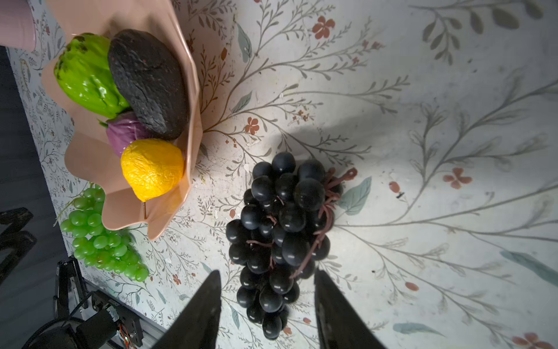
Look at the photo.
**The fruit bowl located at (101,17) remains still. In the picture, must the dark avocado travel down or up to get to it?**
Up.

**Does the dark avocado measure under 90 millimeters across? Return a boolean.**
True

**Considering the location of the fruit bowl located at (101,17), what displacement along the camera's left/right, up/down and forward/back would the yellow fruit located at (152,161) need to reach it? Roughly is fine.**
Left 72 millimeters, up 141 millimeters and forward 32 millimeters.

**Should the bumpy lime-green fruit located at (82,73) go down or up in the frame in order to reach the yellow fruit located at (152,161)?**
Down.

